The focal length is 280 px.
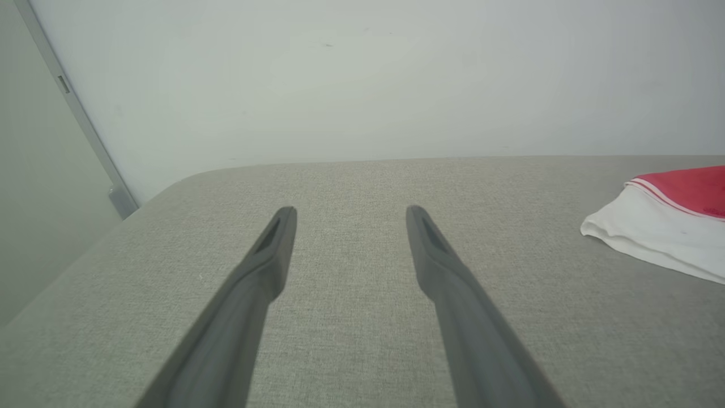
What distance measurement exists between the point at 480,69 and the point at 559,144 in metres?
0.257

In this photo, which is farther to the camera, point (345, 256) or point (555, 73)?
point (555, 73)

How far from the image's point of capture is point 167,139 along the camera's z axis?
67.0 centimetres

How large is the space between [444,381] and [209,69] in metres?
0.666

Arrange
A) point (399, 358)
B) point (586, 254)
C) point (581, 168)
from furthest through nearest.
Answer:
point (581, 168) → point (586, 254) → point (399, 358)

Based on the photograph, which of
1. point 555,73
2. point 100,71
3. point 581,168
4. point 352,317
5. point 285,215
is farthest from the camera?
point 100,71

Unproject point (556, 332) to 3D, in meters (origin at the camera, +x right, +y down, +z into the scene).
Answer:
(0.135, 0.093, 0.184)

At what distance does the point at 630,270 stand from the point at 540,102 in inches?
17.73

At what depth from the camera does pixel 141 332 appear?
213 mm

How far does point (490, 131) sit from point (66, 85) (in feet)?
3.140

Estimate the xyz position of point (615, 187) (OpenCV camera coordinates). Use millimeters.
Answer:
(308, -10, 320)

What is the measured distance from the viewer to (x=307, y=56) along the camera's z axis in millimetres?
546

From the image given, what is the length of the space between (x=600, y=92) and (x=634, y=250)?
1.536ft

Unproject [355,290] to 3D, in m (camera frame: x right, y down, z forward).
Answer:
(-0.004, 0.077, 0.226)

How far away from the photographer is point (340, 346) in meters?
0.190

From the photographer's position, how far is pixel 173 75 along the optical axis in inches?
23.00

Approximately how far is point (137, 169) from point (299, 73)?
530 mm

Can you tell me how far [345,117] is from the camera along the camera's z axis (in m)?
0.606

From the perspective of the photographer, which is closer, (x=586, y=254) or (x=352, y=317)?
(x=352, y=317)

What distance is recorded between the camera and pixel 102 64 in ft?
1.898

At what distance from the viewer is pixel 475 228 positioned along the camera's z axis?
0.903 feet

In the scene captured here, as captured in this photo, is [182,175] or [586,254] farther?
[182,175]

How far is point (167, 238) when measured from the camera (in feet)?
1.032
